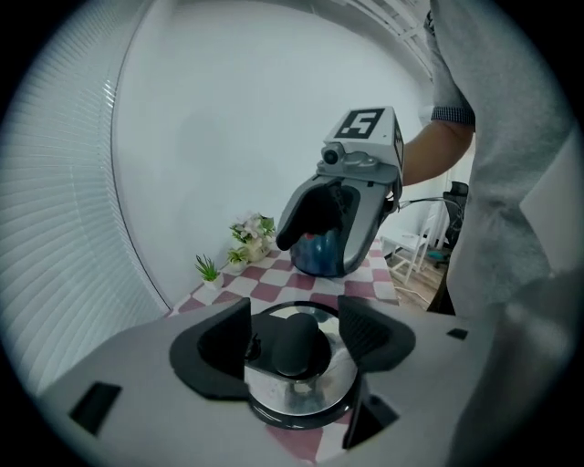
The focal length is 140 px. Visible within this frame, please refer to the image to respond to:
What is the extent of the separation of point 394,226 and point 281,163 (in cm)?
149.3

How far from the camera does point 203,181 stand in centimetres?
59.4

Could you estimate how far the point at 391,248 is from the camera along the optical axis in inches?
58.79

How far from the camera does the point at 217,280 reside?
382 mm

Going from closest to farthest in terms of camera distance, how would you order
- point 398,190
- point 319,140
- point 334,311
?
point 398,190 < point 334,311 < point 319,140

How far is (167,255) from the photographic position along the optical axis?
503mm

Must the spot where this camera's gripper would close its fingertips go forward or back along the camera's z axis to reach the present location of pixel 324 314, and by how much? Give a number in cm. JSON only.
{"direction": "forward", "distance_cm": 15.0}

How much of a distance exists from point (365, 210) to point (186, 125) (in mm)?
843

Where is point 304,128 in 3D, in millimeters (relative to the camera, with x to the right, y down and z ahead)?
(67, -614, 703)

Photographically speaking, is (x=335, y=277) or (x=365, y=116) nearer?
(x=365, y=116)

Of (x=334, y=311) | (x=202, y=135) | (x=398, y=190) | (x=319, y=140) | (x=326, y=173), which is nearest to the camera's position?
(x=398, y=190)

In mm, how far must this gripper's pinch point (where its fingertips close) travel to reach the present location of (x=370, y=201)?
103

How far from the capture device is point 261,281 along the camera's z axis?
42.0 cm

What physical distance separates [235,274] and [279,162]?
0.61m

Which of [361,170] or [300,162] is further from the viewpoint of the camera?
[300,162]

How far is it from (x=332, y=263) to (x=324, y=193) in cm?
24.8

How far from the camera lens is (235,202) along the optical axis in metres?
0.69

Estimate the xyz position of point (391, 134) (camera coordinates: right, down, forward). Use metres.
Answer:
(0.097, -0.095, 0.101)

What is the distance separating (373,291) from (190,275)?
2.539 ft

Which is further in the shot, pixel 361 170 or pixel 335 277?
pixel 335 277

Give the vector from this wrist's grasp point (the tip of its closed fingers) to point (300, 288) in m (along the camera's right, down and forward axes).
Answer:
(0.014, 0.112, 0.268)

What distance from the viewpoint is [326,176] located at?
0.17 metres

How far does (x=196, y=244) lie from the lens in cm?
66.9

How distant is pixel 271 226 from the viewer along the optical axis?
55.0 centimetres

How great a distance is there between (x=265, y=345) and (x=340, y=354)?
141 mm

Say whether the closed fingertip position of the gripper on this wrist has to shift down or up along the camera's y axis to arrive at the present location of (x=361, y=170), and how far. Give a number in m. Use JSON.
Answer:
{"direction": "up", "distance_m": 0.120}

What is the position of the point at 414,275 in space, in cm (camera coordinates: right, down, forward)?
(140.0, 50.2, 124.0)
